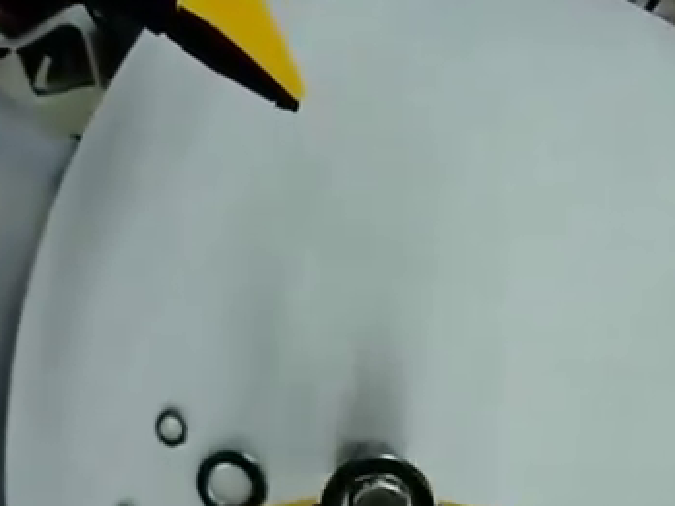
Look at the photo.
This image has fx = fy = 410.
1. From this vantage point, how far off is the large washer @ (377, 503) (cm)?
11.2
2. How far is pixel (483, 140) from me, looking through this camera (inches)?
8.8
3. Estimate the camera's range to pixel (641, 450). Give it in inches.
6.4
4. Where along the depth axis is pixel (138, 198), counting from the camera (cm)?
22.0
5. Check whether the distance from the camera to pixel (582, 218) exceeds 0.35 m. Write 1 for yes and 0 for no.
0
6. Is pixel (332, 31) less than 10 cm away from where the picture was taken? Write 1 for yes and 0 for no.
0
